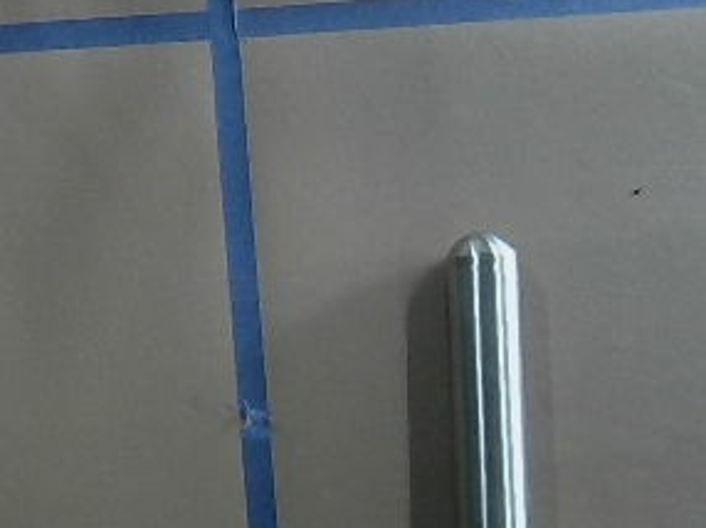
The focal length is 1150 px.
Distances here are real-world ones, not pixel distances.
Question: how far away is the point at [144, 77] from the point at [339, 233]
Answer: 8.4 centimetres

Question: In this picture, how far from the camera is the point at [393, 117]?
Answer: 39.8 centimetres

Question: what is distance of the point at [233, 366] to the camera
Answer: 38.2 centimetres

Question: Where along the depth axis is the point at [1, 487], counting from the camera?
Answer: 36.8 centimetres

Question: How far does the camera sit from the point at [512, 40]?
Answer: 40.5 centimetres

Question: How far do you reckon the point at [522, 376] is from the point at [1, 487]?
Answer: 17.8 centimetres

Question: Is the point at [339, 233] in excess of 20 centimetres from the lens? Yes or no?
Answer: yes

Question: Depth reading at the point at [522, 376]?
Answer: 39.1 centimetres

